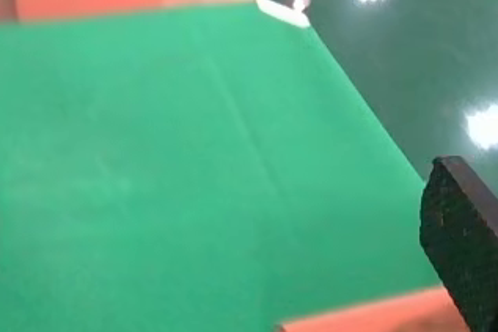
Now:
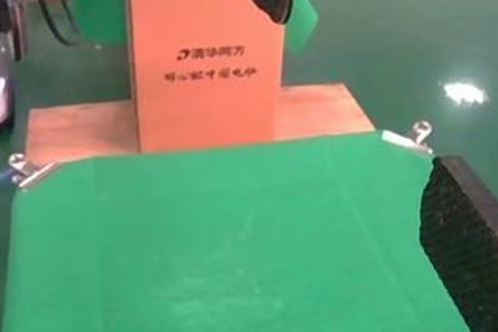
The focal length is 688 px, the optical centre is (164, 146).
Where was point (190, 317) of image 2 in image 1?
[23, 201]
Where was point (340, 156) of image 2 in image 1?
[209, 28]
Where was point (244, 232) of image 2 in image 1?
[94, 108]
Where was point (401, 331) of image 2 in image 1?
[258, 210]
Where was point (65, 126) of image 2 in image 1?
out of view
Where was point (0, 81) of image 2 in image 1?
out of view
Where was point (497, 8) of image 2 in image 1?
out of view
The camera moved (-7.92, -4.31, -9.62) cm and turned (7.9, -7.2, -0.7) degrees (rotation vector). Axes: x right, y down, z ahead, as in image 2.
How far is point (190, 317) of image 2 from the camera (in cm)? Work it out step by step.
Same point in image 1: (23, 201)
Lens distortion: small
Without the rotation = (23, 201) rotated by (-7.9, 7.2, 0.7) degrees = (108, 295)
Parallax in x = 108 − 190 = -82 px
Pixels from centre = 108 − 164 = -56 px
Depth = (focal length × move right − pixels from centre × move ahead) / parallax = (688 × (-7.92) − (-56) × (-9.62)) / (-82) = (-5448.96 − 538.72) / (-82) = -5987.68 / (-82) = 73.0 cm
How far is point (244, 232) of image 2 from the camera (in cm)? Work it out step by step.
Same point in image 1: (94, 108)
Lens distortion: small
Without the rotation = (94, 108) rotated by (-7.9, 7.2, 0.7) degrees = (181, 203)
Parallax in x = 181 − 244 = -63 px
Pixels from centre = 181 − 164 = 17 px
Depth = (focal length × move right − pixels from centre × move ahead) / parallax = (688 × (-7.92) − 17 × (-9.62)) / (-63) = (-5448.96 − (-163.54)) / (-63) = -5285.42 / (-63) = 83.9 cm
